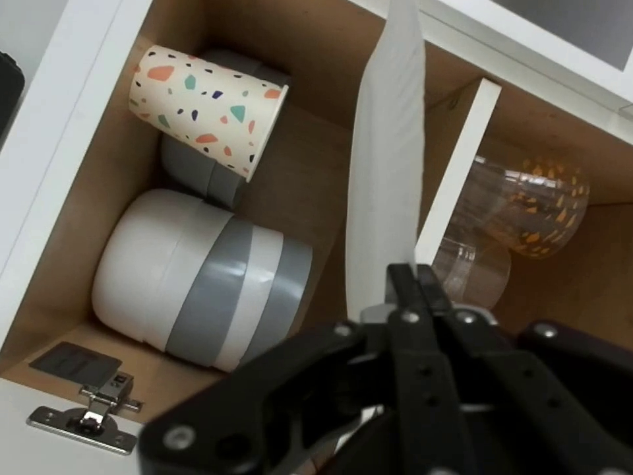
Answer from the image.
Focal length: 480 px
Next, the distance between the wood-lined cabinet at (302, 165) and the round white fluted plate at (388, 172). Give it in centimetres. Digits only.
52.2
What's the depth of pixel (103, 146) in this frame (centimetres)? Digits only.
37.6
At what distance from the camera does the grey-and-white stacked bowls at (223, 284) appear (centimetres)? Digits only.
50.2
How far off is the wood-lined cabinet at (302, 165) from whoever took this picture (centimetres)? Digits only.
68.8
